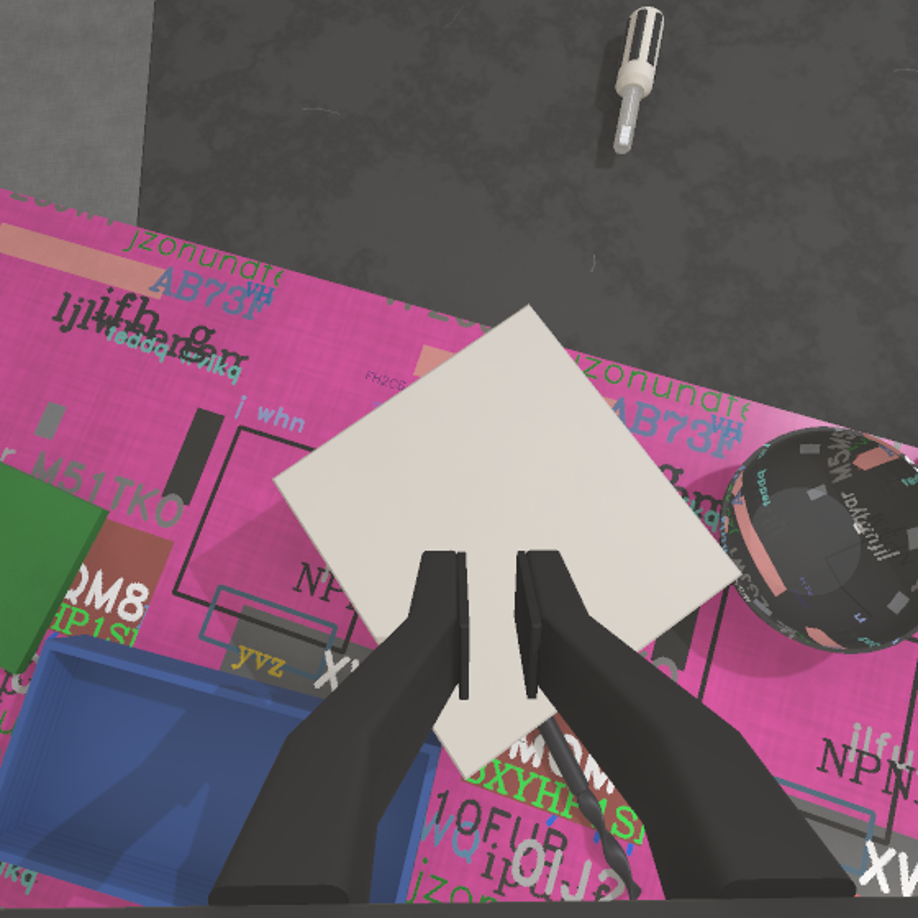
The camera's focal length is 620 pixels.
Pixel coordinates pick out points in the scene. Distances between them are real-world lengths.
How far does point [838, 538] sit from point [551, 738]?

about 14.2 centimetres

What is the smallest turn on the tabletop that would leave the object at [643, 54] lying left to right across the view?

about 78°

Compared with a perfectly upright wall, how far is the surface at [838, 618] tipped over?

about 48°

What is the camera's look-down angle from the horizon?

about 78°

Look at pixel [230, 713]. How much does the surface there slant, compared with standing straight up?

about 90°

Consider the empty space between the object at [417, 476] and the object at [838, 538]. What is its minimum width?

about 0.9 centimetres

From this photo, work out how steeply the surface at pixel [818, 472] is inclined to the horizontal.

about 38°

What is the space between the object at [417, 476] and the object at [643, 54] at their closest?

about 11.2 centimetres

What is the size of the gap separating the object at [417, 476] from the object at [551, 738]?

about 0.7 centimetres

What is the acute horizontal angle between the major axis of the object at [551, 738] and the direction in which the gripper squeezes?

about 63°

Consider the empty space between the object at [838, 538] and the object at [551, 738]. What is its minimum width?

about 8.5 centimetres

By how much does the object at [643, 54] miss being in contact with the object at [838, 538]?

about 14.9 centimetres

